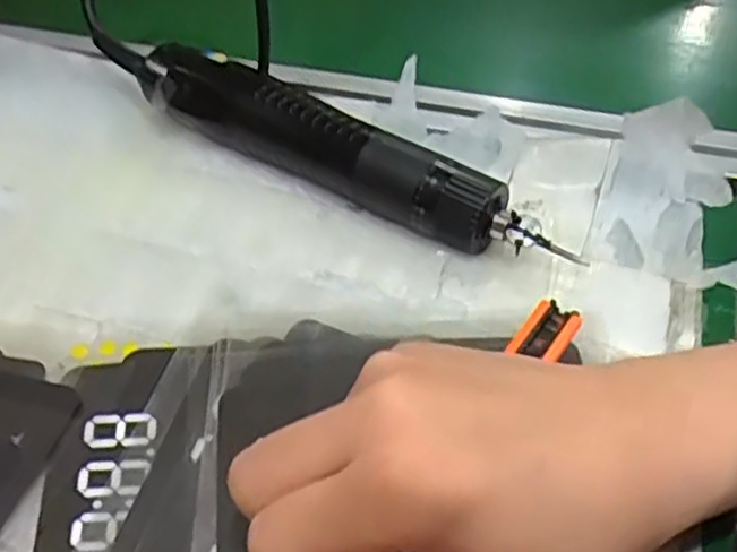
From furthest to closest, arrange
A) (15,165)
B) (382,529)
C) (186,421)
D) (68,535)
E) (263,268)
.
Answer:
(15,165), (263,268), (186,421), (68,535), (382,529)

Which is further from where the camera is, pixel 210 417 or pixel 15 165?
pixel 15 165

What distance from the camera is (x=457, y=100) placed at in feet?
1.409

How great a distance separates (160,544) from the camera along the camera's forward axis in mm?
246

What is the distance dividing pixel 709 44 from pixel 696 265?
288mm

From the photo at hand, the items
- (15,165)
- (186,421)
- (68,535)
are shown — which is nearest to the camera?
(68,535)

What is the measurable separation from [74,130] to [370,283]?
185 millimetres

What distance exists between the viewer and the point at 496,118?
0.407 meters

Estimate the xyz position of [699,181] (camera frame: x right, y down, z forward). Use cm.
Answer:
(15.8, -4.5, 37.5)

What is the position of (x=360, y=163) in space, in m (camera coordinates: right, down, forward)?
(-0.003, -0.049, 0.343)

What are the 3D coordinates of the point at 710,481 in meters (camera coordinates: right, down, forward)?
(0.090, 0.054, 0.206)

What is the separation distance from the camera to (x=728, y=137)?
39.7 cm

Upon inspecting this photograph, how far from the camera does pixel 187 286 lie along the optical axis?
328 millimetres

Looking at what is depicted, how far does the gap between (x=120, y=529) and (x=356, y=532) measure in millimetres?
104

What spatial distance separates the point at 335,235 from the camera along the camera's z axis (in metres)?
0.347

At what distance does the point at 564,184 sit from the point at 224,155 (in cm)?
16.3

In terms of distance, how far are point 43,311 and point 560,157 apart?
0.243 meters

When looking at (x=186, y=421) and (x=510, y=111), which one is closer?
(x=186, y=421)

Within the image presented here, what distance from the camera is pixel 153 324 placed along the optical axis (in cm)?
31.2

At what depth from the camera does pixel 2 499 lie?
0.844ft

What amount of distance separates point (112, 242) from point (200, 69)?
9.8 centimetres

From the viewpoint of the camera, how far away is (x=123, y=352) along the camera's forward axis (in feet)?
0.991
